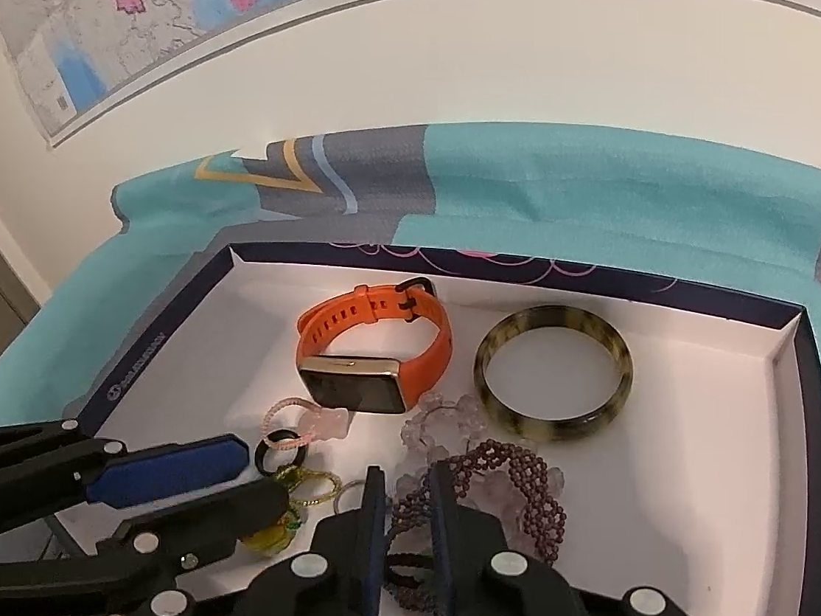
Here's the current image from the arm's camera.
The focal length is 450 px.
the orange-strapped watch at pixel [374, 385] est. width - 6.1 cm
